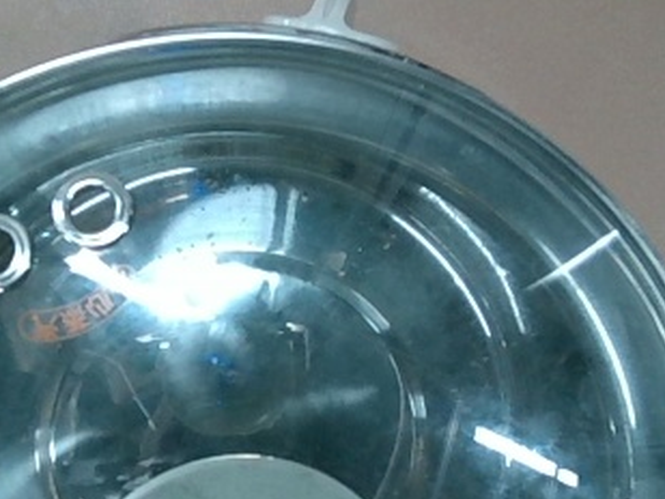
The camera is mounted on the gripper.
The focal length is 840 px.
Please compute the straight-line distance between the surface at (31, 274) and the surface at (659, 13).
Roughly 25.7 centimetres in a straight line.

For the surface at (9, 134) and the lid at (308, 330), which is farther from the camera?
I'd go with the lid at (308, 330).

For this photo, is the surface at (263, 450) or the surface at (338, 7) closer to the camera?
The nearer one is the surface at (263, 450).

